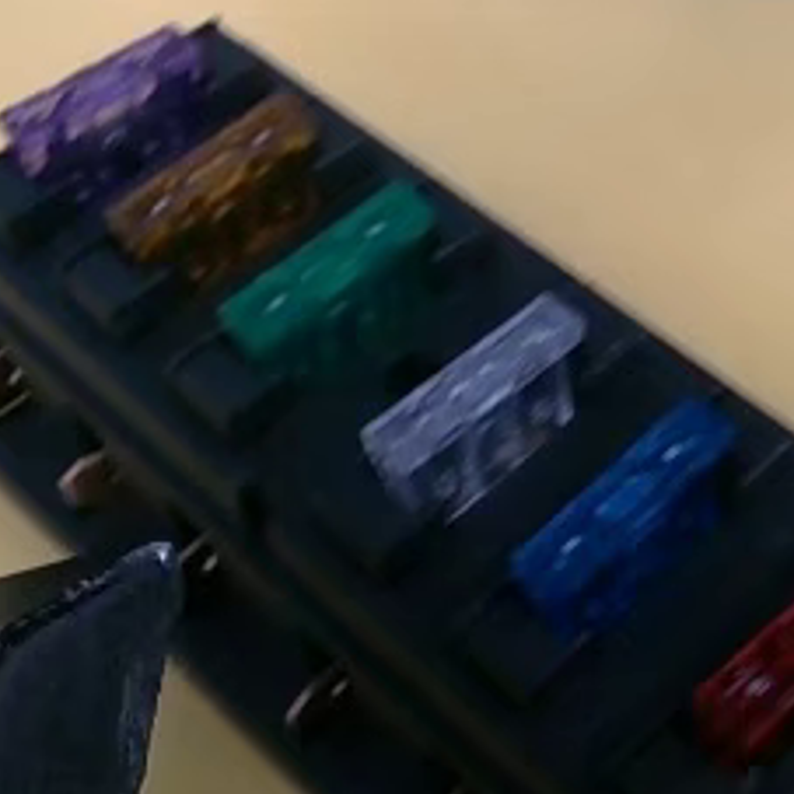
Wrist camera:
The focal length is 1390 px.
[request] Which way should I push the green fuse at [334, 302] to get it closer to the purple fuse at [124, 110]: left or right, from the camera's view?
[reply] left
[request] If a bug swapped left and right in a detector, which object would it wrongly call the right one, the purple fuse at [124, 110] or the red fuse at [785, 669]?
[reply] the purple fuse
[request] Treating the image as a 2D array with row 0 at the bottom, is the purple fuse at [124, 110] in a lower-numbered row than the red fuse at [785, 669]?
[reply] no
[request] In a mirror-image copy of this picture, where would the green fuse at [334, 302] be relative to the red fuse at [785, 669]: right or left?
[reply] right
